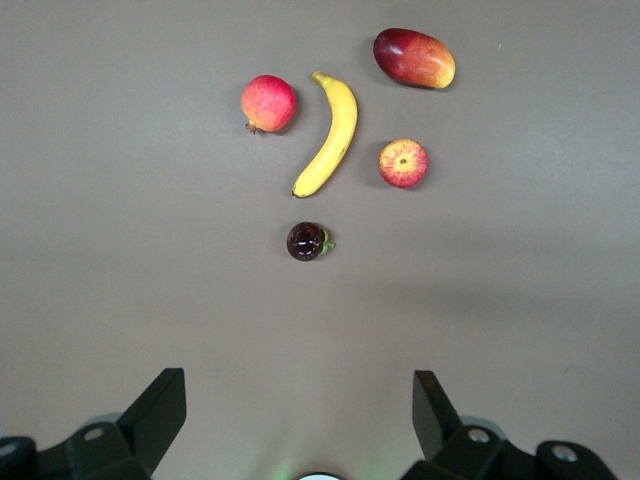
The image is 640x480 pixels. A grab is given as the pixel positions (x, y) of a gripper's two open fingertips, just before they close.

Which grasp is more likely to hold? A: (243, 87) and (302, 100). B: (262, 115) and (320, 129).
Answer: A

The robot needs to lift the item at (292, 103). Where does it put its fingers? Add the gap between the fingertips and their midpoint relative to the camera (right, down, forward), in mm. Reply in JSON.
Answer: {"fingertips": [[266, 73], [272, 135]], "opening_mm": 88, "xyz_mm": [-80, -206, 572]}

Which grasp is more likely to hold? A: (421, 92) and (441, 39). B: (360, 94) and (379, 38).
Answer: A

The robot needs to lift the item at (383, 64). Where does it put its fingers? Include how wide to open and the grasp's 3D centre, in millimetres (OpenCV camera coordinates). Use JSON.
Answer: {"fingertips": [[403, 90], [423, 30]], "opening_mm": 85, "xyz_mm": [130, -265, 555]}

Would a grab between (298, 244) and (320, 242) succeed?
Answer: No

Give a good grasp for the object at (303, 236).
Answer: [[288, 223], [329, 255]]

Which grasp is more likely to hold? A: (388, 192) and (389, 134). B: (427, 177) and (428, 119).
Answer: A

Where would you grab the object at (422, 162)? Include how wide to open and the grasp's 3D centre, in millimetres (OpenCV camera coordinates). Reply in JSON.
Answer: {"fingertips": [[394, 133], [407, 193]], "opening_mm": 90, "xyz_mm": [116, -119, 576]}

